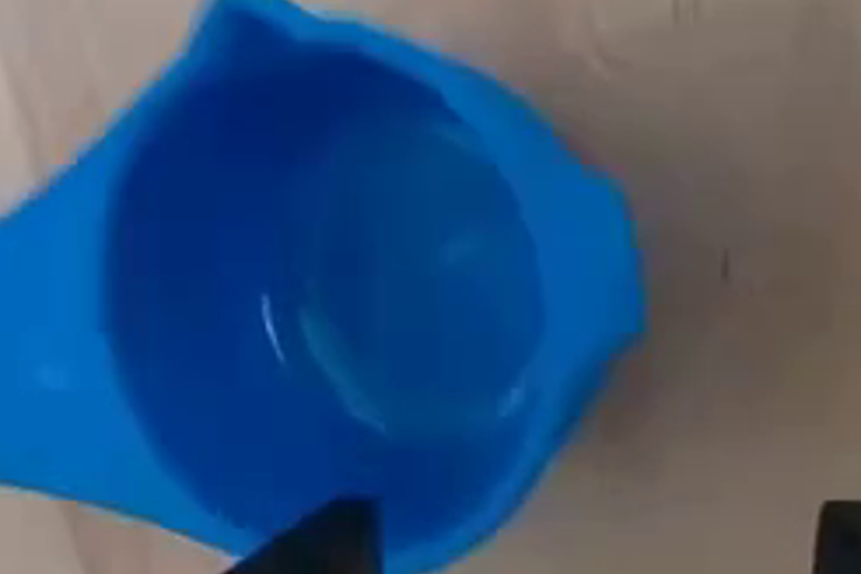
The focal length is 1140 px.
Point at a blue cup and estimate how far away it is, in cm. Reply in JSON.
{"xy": [323, 316], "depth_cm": 15.0}
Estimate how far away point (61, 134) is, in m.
0.175
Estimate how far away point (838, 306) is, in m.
0.131
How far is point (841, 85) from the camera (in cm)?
12.7
